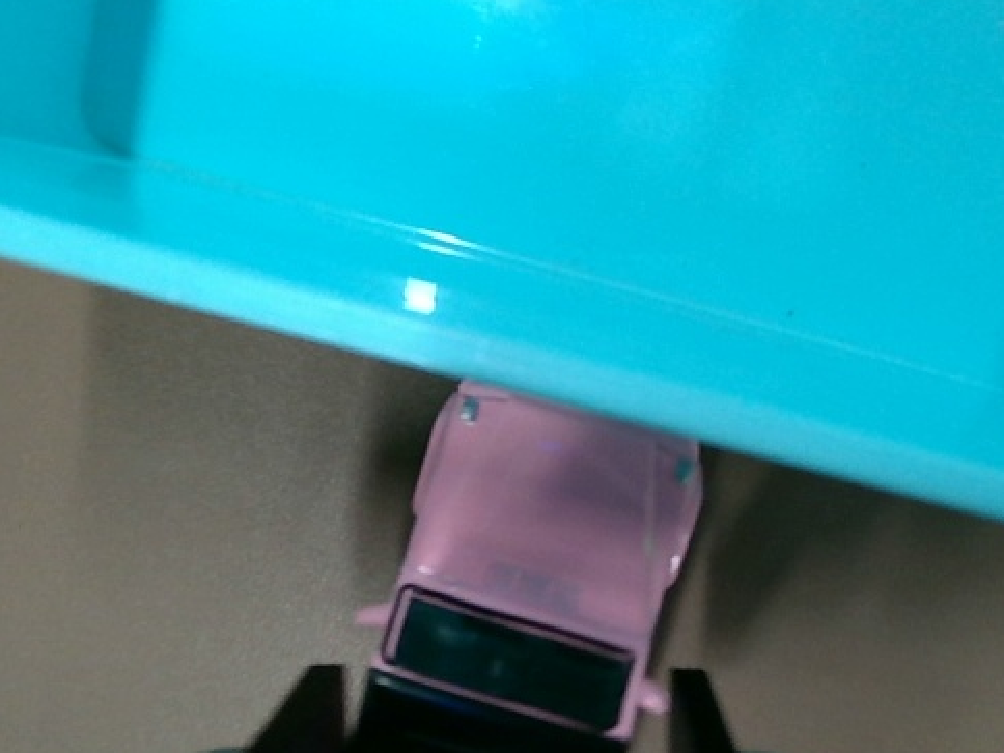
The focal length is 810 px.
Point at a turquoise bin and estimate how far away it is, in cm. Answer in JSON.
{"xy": [841, 191], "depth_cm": 16.5}
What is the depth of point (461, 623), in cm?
13.3
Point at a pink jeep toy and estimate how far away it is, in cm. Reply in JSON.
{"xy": [554, 513], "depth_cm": 13.6}
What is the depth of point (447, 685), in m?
0.131
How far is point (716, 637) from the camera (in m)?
0.183
